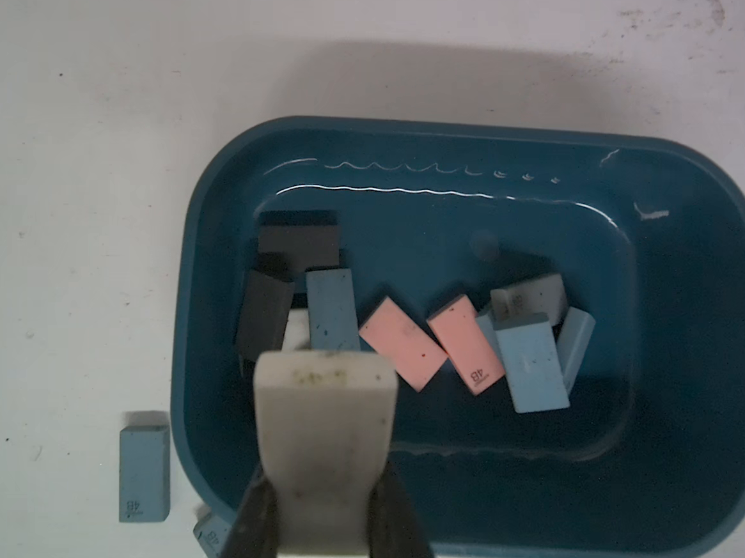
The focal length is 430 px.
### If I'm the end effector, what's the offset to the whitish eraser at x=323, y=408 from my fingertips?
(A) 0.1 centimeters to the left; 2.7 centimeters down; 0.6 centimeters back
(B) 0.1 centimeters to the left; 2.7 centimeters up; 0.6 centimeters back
(B)

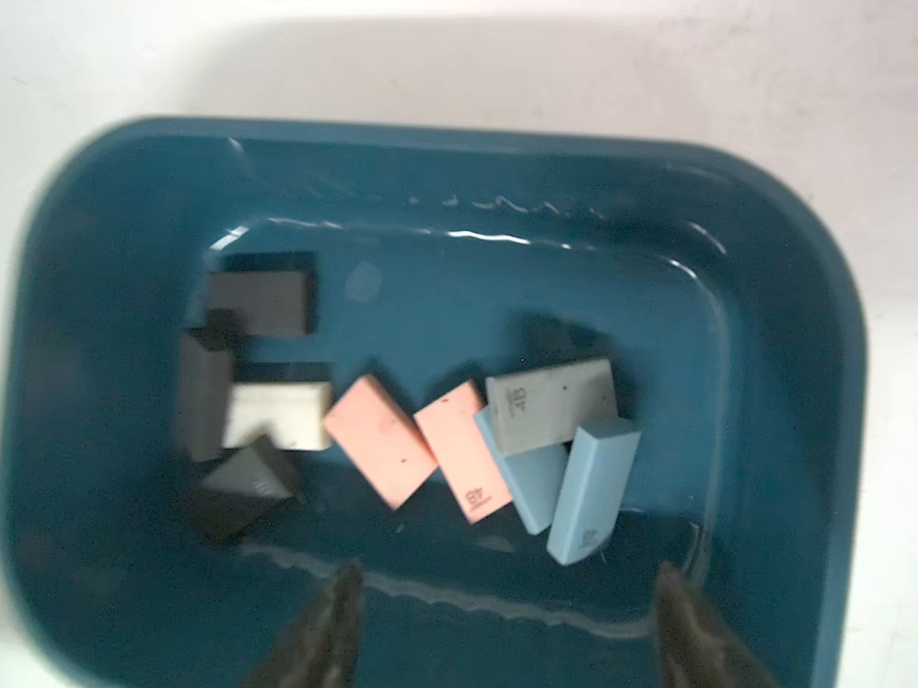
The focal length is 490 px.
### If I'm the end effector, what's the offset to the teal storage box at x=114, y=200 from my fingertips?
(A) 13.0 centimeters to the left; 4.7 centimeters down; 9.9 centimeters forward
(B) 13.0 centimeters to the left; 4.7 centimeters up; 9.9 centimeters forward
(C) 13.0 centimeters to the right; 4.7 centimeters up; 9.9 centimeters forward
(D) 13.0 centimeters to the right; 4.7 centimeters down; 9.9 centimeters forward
(B)

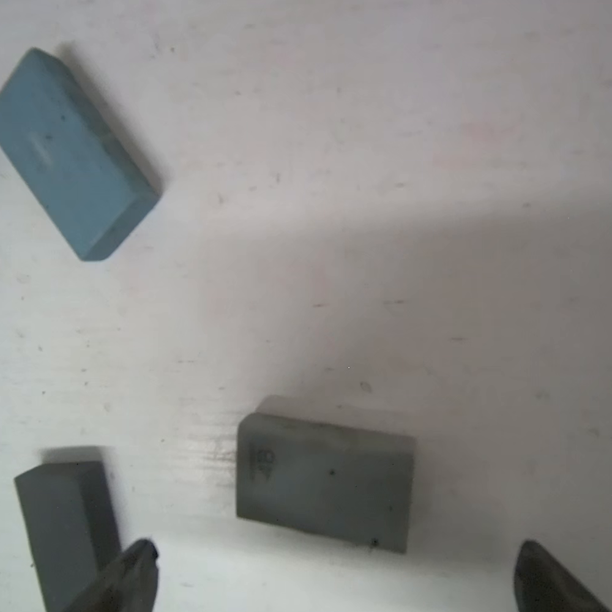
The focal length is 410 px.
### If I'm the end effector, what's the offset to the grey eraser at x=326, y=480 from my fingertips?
0.1 centimeters to the left; 1.3 centimeters up; 1.2 centimeters forward

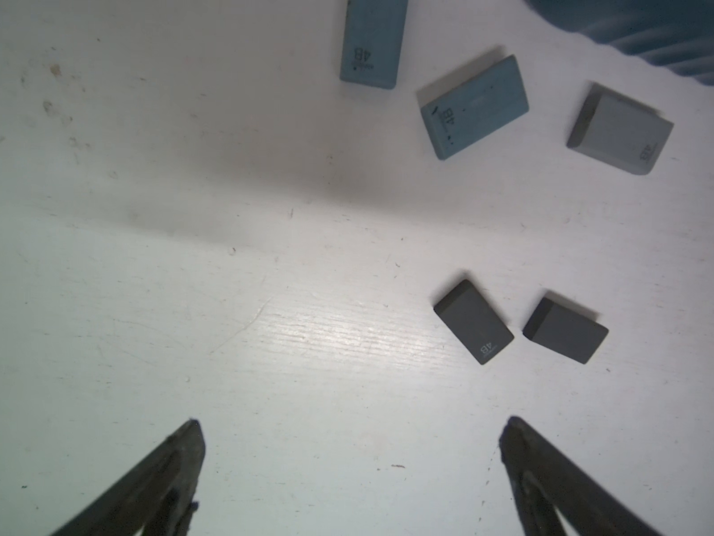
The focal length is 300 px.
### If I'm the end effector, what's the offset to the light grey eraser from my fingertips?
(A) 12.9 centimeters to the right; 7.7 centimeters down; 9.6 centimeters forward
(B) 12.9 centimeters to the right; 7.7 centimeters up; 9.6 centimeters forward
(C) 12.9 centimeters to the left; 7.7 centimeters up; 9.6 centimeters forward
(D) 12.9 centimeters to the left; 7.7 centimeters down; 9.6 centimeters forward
(B)

